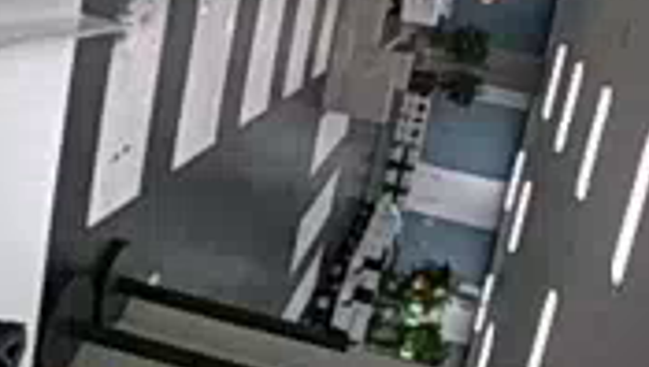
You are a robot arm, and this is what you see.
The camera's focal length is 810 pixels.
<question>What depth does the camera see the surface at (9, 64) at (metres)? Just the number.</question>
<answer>0.55</answer>
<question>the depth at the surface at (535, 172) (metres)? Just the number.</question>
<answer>12.26</answer>
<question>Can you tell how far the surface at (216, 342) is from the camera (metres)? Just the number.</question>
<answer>3.23</answer>
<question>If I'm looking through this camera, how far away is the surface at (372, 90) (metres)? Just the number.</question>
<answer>6.93</answer>
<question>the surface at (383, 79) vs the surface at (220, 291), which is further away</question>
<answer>surface at (383, 79)</answer>
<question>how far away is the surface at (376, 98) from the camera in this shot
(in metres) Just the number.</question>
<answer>6.94</answer>
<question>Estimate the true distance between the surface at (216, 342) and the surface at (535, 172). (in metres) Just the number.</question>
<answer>9.77</answer>
